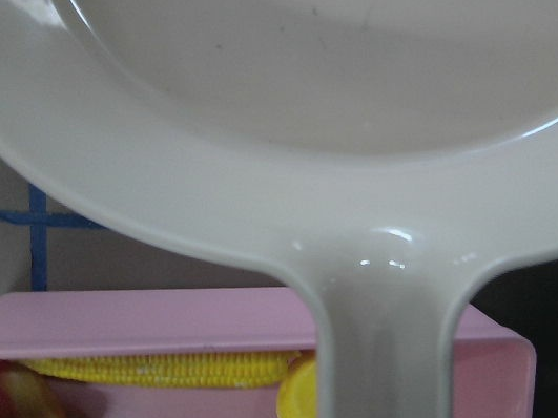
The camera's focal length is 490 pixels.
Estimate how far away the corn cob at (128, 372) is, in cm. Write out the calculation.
Physical size ~ 15.6 cm
Edge pixels: (43, 374), (287, 369)
Size in the image = sqrt((287 - 43)**2 + (374 - 369)**2) = 244 px
Depth = focal length * physical size / size in the image = 490 * 15.6 / 244 = 31.3 cm
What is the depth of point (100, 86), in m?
0.157
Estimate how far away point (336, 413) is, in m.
0.114
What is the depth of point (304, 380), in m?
0.303
